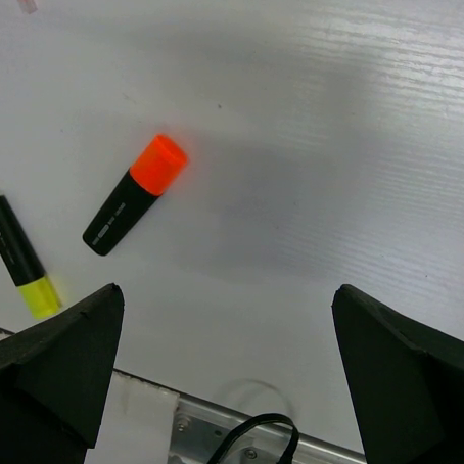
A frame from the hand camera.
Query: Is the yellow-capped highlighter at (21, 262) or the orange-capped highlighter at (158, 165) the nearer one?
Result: the orange-capped highlighter
